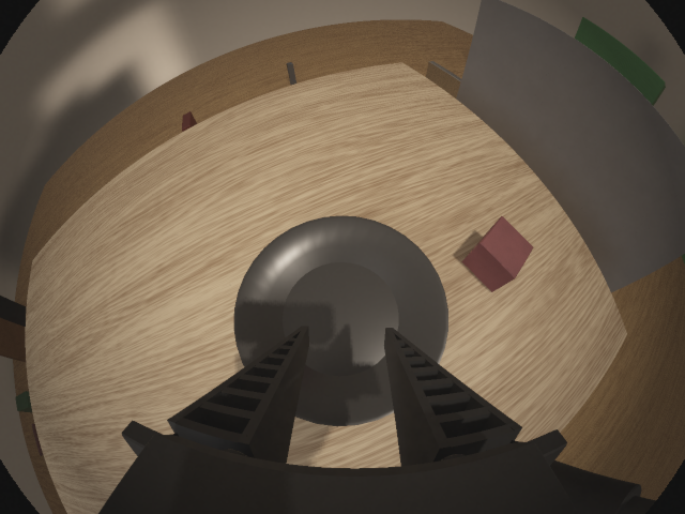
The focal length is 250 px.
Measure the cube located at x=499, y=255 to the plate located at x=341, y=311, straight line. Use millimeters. About 129 millimeters.
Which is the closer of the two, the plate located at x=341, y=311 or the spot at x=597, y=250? The plate located at x=341, y=311 is closest.
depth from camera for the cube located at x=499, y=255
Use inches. Somewhere near 6.4 inches.
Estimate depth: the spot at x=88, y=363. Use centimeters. Approximately 16.8 centimeters.
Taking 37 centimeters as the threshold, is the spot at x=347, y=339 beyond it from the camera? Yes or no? no
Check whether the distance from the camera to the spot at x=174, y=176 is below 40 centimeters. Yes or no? yes
